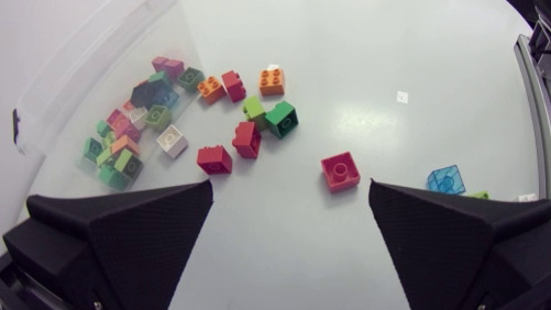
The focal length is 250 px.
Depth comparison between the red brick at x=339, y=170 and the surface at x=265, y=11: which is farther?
The surface at x=265, y=11
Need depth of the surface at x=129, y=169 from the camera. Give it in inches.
11.9 inches
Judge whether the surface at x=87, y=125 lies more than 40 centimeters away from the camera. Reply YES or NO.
NO
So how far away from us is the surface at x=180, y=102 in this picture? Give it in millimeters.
345 millimeters
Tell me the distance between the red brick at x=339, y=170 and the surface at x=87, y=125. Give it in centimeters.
27.9 centimeters
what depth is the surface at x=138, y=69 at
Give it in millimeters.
252 millimeters
